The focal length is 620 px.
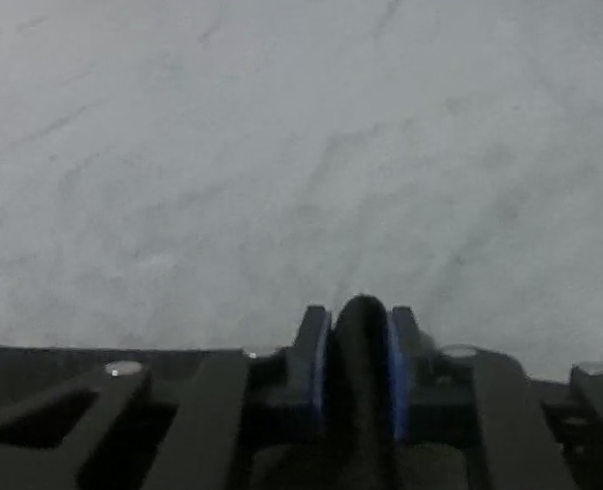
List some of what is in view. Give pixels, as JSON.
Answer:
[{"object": "black garment", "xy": [362, 357]}]

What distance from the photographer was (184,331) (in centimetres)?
17.9

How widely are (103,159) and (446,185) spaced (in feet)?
0.508

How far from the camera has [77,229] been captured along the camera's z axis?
0.763ft

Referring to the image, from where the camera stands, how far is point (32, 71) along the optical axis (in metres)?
0.388

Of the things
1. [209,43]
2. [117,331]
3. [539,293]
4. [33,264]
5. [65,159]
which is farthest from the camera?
[209,43]

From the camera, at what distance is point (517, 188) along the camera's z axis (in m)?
0.186

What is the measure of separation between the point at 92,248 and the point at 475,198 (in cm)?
13.5

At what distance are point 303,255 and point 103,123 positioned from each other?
15.8cm

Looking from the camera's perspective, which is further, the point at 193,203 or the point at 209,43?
the point at 209,43

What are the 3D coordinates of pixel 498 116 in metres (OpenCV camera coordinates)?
(0.072, -0.046, 0.216)

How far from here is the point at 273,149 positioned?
0.237 metres

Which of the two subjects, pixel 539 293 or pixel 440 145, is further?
pixel 440 145

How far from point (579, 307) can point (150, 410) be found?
11.1cm

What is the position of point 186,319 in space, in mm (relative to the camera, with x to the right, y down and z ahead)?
(-34, 22, 182)

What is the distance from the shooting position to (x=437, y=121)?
0.224 metres

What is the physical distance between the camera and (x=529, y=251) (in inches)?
6.53

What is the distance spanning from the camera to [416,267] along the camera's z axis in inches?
6.81
